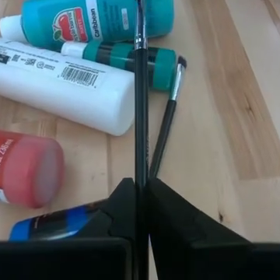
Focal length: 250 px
* **sensor-to-point at (11,245) distance:** 3.3 cm
* **the thin brush seen at (140,101) depth:** 10.6 cm
* **the paint bottles seen at (56,82) camera depth:** 17.9 cm
* **viewer distance to the point at (121,114):** 17.8 cm
* **the point at (279,49) depth:** 24.0 cm
* **the point at (5,120) depth (from camera):** 22.3 cm
* **sensor-to-point at (139,53) distance:** 11.0 cm
* **depth at the point at (94,228):** 6.3 cm
